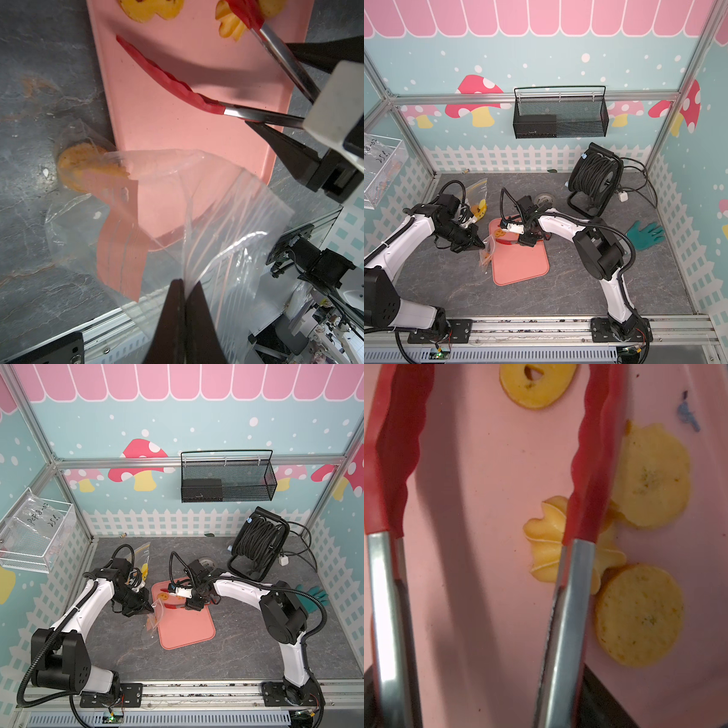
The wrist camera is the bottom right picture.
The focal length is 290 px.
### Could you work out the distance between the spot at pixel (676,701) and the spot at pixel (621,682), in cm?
~3 centimetres.

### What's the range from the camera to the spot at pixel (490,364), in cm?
~11 centimetres.

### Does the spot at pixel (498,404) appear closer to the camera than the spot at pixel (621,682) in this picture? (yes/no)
Yes.

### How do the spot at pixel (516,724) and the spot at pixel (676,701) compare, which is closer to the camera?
The spot at pixel (516,724).

